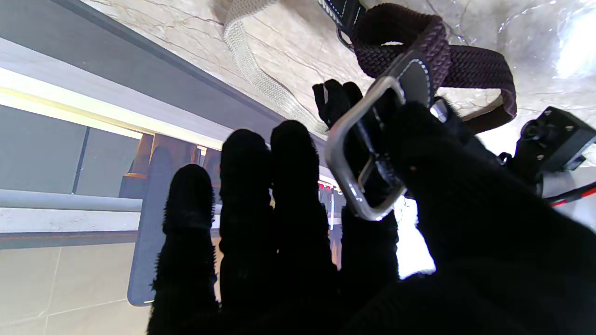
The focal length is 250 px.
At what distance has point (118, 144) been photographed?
1.144 ft

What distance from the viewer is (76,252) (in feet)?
1.014

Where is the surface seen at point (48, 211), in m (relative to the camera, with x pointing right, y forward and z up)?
(-0.287, 0.289, -0.051)

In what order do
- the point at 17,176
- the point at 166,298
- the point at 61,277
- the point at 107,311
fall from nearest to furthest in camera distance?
1. the point at 166,298
2. the point at 17,176
3. the point at 61,277
4. the point at 107,311

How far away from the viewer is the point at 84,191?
12.47 inches

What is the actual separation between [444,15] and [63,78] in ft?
1.375

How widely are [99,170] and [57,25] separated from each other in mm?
178

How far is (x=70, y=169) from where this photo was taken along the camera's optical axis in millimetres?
306

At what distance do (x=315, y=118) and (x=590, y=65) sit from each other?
0.450m

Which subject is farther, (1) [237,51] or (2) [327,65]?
(2) [327,65]

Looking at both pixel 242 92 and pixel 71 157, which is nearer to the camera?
pixel 71 157

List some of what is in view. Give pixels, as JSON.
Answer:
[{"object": "dark brown braided belt", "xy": [433, 51]}]

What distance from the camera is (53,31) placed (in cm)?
29.3

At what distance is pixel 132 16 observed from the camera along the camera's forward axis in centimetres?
32.9

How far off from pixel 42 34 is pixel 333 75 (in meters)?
0.359

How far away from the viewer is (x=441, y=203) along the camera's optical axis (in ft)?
0.217

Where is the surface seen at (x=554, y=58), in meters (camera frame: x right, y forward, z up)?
(0.253, 0.245, 0.107)

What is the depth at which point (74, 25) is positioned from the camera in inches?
12.21
